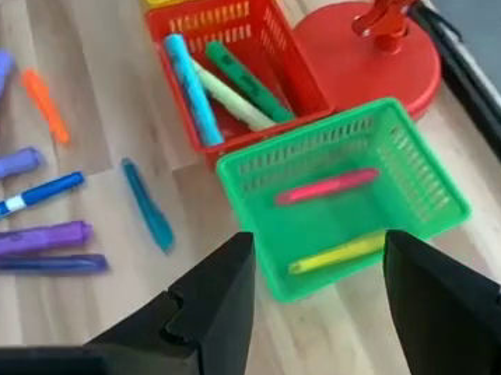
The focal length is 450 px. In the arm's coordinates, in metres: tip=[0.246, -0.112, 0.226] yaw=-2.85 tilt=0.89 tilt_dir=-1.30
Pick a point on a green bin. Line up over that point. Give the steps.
Green bin: at (343, 192)
Spot straight below the gripper: (289, 368)
Gap right in the image ~ 0.045 m
Gap up in the image ~ 0.137 m
Image right, in the arm's axes = (cos(yaw), sin(yaw)) = (cos(-2.85), sin(-2.85)) = (-0.958, -0.287)
Image up, in the arm's axes = (-sin(yaw), cos(yaw)) = (0.287, -0.958)
Move = gap right * image right + gap up * image up = 0.045 * (-0.958, -0.287) + 0.137 * (0.287, -0.958) = (-0.004, -0.144) m
Target = tip + move = (0.246, -0.112) + (-0.004, -0.144) = (0.242, -0.256) m
Distance to move = sqrt((-0.004)**2 + (-0.144)**2) = 0.144 m
Already lined up (within 0.02 m)? 0.144 >= 0.02, so no
